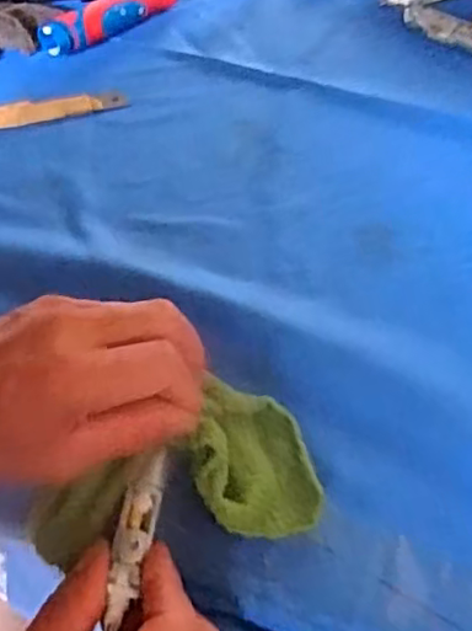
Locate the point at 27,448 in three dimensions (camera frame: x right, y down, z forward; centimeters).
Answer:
(-8.9, 5.6, 32.4)

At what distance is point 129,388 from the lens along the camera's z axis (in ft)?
1.07

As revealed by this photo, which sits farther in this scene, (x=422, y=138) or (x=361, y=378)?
(x=422, y=138)

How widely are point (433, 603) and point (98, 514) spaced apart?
0.501ft

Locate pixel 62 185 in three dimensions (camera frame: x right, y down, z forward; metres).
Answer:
(-0.116, -0.087, 0.491)

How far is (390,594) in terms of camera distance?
35.3 cm

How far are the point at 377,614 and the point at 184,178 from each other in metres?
0.28

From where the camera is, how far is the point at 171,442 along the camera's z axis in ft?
1.20

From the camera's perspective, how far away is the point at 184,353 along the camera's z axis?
34.3 centimetres

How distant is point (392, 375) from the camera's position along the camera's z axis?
409mm

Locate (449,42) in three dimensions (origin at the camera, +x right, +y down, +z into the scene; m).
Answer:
(0.169, -0.216, 0.580)

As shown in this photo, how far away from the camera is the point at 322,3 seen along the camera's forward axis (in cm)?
62.3

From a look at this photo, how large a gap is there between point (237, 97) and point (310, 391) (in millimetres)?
258

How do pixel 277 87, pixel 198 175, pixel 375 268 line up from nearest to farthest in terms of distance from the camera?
1. pixel 375 268
2. pixel 198 175
3. pixel 277 87

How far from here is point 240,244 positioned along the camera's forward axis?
0.46 m

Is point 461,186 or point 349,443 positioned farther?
point 461,186

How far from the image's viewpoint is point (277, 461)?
1.231 feet

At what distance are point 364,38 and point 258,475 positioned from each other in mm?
390

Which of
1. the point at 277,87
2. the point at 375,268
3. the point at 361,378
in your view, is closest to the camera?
the point at 361,378

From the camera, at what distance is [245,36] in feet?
1.95

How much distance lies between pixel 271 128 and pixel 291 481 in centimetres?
26.4

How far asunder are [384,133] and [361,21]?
0.14 m
